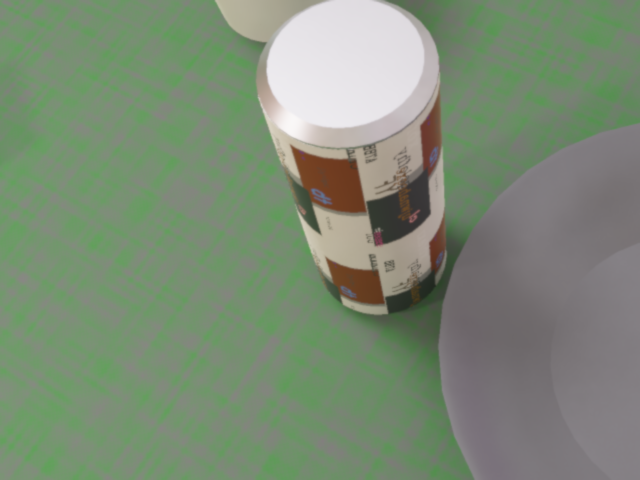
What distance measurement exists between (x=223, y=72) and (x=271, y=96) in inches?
7.13

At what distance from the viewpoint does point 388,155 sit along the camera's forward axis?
0.262 m

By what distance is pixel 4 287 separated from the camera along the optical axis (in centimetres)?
40.0

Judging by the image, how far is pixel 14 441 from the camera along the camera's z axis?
368 millimetres

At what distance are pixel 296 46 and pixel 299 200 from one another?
56mm

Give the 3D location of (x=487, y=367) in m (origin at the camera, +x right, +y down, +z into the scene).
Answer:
(0.061, 0.047, 0.339)

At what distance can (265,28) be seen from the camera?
0.428 m

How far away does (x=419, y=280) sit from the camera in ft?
1.141

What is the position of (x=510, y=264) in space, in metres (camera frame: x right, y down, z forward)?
(0.073, 0.009, 0.355)

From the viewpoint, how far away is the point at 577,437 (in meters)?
0.335

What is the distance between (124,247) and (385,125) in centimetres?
18.3

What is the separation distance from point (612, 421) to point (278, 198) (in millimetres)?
164

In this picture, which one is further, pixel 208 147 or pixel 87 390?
pixel 208 147

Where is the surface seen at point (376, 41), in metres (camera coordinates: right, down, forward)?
(0.016, -0.057, 0.264)

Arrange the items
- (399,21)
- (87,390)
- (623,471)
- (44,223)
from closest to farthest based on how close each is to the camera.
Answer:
(399,21) < (623,471) < (87,390) < (44,223)

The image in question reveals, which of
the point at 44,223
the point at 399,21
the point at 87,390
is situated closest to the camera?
the point at 399,21

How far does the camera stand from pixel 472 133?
15.81 inches

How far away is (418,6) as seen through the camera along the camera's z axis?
43.6 cm

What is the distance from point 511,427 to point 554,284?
6.2 cm

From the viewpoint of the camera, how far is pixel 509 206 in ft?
1.176

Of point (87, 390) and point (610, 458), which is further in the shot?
point (87, 390)

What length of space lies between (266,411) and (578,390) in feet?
0.389
